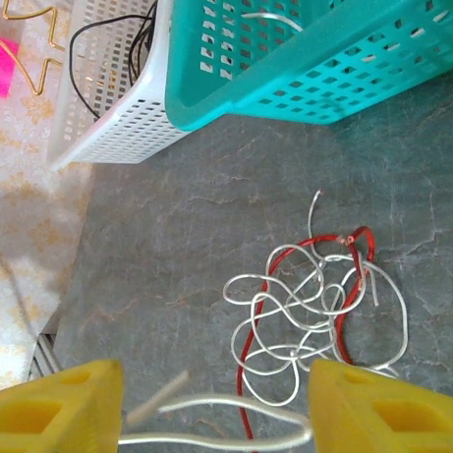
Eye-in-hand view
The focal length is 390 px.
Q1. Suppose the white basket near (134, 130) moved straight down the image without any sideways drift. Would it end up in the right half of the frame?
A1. no

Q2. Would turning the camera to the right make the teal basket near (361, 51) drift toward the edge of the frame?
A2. no

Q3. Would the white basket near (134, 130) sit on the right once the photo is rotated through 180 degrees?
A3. yes

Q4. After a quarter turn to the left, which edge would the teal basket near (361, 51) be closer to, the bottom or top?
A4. top

